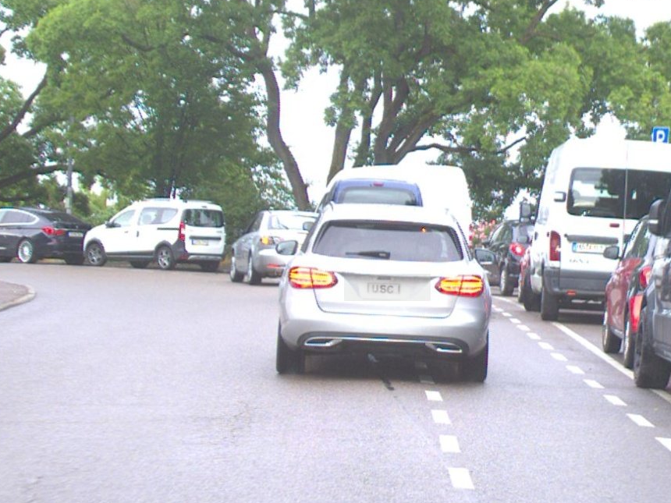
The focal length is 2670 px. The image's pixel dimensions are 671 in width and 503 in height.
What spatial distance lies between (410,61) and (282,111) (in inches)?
526

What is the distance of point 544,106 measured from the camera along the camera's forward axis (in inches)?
2499

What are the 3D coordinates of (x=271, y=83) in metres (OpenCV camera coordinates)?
(-1.79, -4.72, 75.44)

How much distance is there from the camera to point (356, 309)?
21.2 m

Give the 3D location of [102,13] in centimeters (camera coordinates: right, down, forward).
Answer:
(-603, -612, 6953)

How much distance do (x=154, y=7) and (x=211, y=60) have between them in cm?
238

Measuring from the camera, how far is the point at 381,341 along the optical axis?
21165mm

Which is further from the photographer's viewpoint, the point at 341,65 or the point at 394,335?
the point at 341,65

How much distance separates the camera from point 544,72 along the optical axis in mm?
63398

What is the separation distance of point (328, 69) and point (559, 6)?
8.66m

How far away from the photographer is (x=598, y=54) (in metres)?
63.9

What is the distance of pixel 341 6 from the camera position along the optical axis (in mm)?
67006

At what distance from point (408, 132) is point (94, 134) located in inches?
430

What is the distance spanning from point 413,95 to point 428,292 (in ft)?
167

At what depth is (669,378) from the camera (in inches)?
922

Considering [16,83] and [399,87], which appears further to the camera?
[16,83]

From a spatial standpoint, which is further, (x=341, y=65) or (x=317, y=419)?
(x=341, y=65)

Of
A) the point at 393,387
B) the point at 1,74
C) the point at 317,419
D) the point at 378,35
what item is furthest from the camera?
the point at 1,74

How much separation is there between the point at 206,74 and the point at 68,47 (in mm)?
5689

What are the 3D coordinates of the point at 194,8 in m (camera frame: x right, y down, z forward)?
(-3.54, -6.08, 67.56)

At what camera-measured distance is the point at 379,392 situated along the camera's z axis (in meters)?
21.2

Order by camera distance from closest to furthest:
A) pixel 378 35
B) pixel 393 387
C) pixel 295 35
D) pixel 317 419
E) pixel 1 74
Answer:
pixel 317 419
pixel 393 387
pixel 378 35
pixel 295 35
pixel 1 74

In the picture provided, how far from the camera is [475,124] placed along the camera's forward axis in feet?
212
